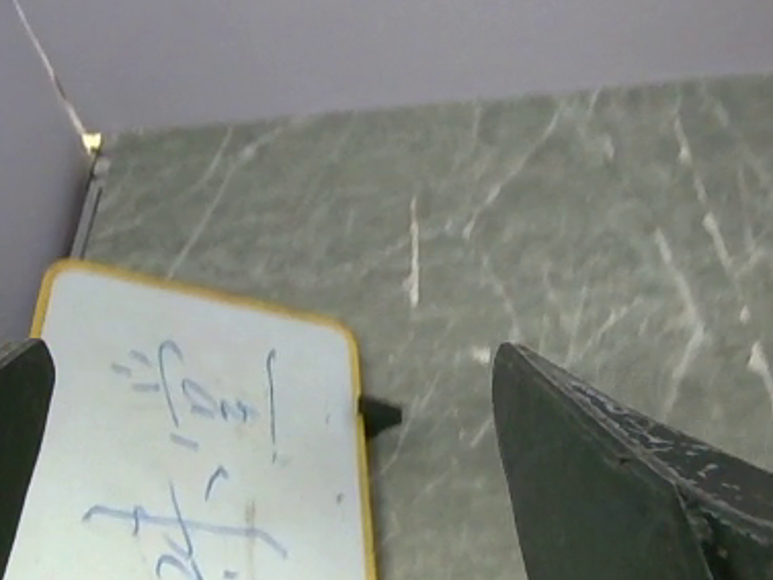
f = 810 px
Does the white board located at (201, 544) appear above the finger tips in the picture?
no
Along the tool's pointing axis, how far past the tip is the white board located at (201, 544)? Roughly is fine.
8 cm
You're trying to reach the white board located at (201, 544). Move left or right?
left
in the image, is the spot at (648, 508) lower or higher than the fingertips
lower
